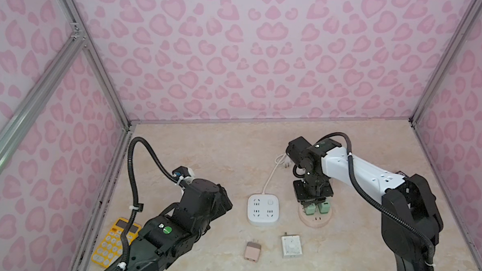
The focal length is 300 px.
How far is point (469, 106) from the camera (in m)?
0.976
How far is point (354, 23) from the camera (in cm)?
96.2
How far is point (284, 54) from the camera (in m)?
1.040
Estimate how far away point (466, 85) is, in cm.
98.9
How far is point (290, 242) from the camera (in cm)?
88.1
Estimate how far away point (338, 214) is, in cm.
96.2
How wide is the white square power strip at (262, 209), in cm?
10.2
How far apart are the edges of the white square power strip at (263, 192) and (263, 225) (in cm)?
10.4
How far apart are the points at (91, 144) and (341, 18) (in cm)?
92.8
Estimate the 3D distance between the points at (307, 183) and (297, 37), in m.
0.497
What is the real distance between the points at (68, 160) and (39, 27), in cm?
37.8
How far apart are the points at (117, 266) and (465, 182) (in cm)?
105.0
